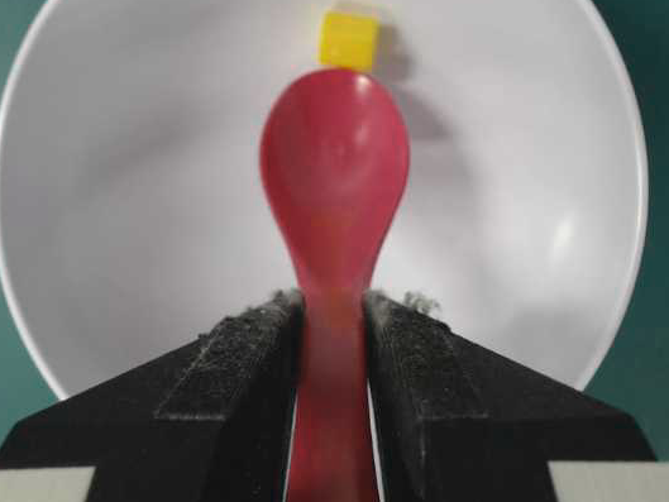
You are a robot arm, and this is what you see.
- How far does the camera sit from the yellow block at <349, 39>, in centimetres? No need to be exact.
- Around 21 cm
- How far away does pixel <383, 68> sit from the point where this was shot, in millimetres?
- Around 233 mm
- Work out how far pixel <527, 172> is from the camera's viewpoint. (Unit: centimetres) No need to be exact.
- Around 22 cm
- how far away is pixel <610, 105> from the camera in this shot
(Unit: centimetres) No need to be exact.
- Around 19 cm
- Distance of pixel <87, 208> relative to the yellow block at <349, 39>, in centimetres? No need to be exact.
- Around 8 cm
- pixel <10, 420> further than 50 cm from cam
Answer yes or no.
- No
